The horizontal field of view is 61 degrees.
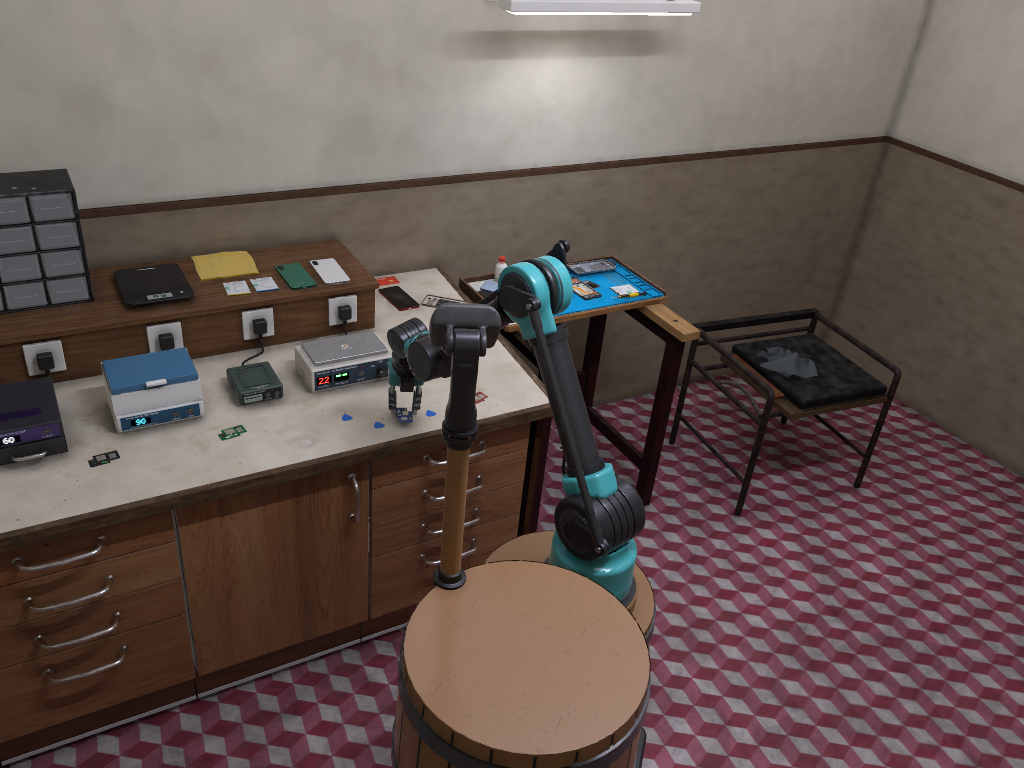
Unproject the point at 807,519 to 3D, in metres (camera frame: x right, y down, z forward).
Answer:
(1.083, 0.497, 3.216)

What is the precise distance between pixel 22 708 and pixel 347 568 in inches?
30.90

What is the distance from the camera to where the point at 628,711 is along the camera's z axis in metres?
1.188

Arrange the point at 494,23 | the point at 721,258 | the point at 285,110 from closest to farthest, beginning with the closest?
the point at 285,110
the point at 494,23
the point at 721,258

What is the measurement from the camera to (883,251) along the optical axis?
3.939 meters

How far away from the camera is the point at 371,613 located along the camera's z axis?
241.2 cm

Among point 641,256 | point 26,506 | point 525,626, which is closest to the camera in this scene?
point 525,626

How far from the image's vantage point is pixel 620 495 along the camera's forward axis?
63.84 inches

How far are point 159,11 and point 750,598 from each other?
2.408m

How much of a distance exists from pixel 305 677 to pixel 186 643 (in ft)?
1.326

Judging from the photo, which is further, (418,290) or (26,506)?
(418,290)

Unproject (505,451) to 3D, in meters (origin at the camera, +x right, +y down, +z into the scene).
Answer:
(-0.017, 0.181, 2.355)

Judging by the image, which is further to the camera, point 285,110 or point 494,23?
point 494,23

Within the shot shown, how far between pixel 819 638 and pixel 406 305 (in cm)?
164.2

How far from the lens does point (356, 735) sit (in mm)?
2281

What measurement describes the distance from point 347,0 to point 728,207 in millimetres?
1775

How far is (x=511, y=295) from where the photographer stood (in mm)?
1543

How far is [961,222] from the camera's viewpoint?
141.33 inches

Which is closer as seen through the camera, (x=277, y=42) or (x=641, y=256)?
(x=277, y=42)

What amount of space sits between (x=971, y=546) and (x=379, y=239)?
2362mm

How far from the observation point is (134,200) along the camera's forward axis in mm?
2393

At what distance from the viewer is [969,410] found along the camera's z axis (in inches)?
146.49

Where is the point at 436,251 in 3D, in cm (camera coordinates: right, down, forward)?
(-25.4, -44.6, 295.2)
